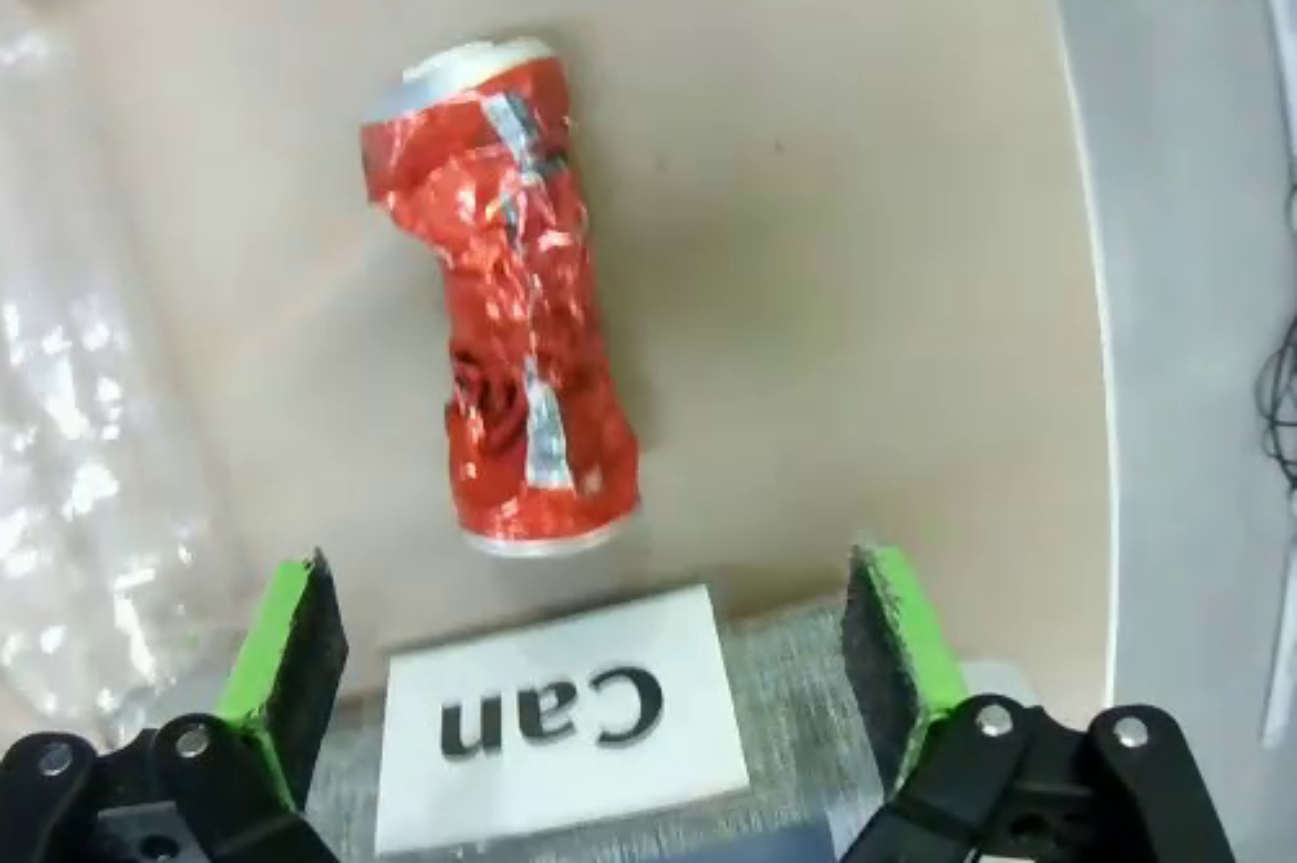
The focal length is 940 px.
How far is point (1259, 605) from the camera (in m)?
1.277
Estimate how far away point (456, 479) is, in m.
0.246
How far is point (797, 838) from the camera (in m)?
0.230
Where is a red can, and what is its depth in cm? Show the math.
Pixel: (505, 329)
Endpoints: (450, 51), (548, 553)
Size in pixels = √((548 − 450)² + (553 − 51)²) = 511 px
Actual size ≈ 12.7 cm
Depth = focal length × actual size / size in pixels = 940 × 12.7 / 511 = 23.4 cm
